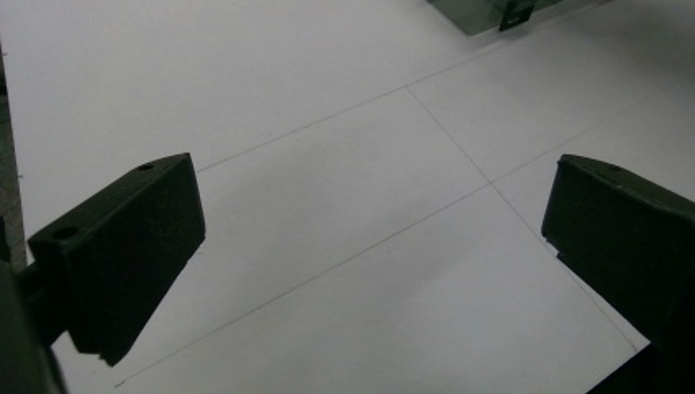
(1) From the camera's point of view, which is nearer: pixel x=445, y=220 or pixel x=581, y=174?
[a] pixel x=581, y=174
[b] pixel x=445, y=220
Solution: a
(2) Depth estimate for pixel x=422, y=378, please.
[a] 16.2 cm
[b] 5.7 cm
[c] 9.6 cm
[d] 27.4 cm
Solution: a
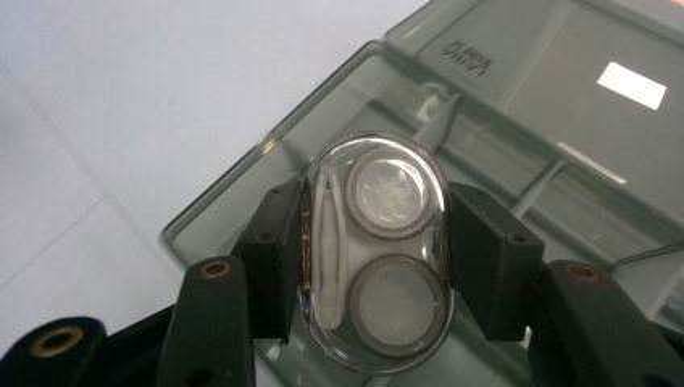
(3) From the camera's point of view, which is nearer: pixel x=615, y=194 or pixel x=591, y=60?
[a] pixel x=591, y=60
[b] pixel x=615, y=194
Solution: b
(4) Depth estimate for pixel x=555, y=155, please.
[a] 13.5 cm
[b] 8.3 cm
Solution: a
